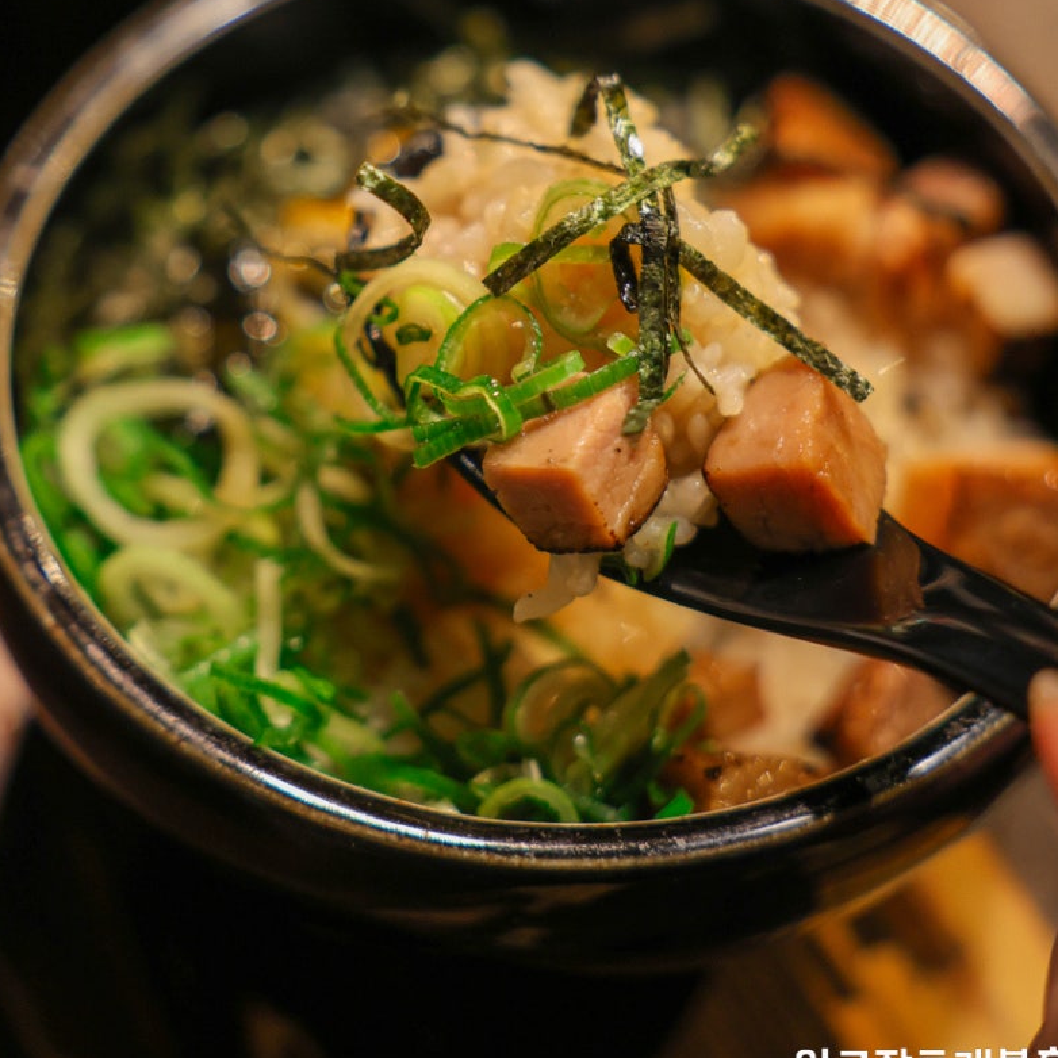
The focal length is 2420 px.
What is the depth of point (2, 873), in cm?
27.0
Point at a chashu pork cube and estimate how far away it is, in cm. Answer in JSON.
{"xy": [1003, 509], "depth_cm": 25.0}
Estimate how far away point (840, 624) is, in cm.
21.9
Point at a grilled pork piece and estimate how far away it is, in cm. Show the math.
Position in the image: (797, 464)
Endpoints: (756, 378), (839, 544)
Size in pixels = √((839 − 756)² + (544 − 378)²) = 186 px
True size ≈ 1.7 cm
Depth = focal length × true size ÷ size in pixels = 2420 × 1.7 ÷ 186 = 22.1 cm
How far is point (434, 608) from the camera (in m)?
0.251
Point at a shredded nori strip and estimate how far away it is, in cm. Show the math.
Position in the image: (648, 246)
Endpoints: (613, 75), (641, 430)
Size in pixels = √((641 − 613)² + (430 − 75)²) = 356 px
True size ≈ 3.3 cm
Depth = focal length × true size ÷ size in pixels = 2420 × 3.3 ÷ 356 = 22.4 cm
